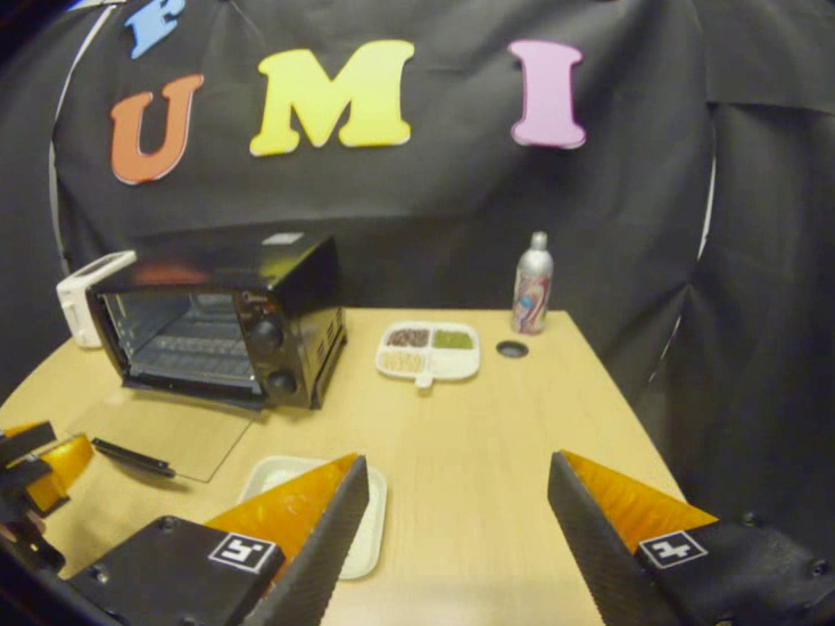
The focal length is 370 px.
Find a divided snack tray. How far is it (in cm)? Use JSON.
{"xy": [427, 348], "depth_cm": 57.5}
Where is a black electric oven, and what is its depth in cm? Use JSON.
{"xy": [218, 312], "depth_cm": 56.1}
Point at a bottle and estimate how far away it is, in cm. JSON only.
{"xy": [532, 272], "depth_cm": 58.6}
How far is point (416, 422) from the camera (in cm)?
43.2
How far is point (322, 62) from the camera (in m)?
0.552
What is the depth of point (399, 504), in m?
0.316
